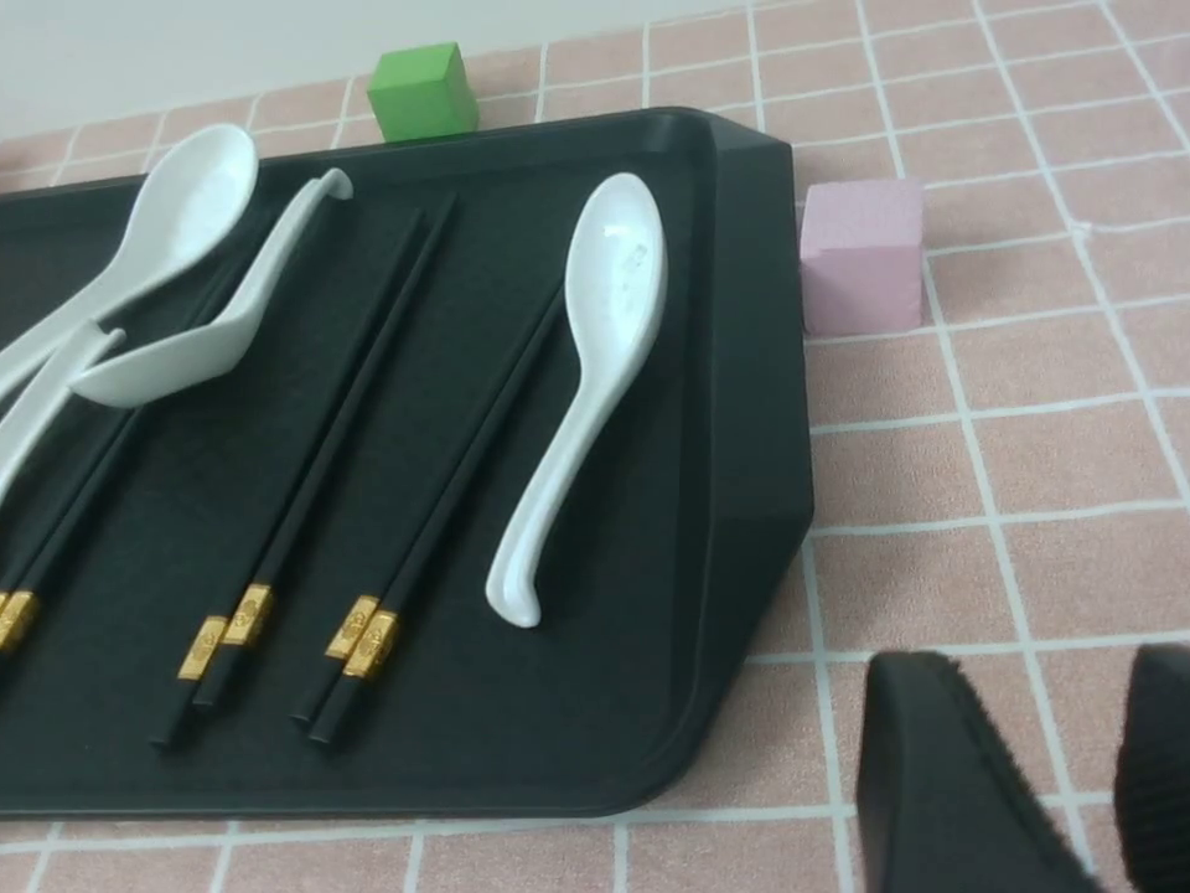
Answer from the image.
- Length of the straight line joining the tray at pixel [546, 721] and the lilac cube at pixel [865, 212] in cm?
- 19.5 cm.
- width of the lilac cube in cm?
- 3.7 cm.
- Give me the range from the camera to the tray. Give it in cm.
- 29.0 cm.
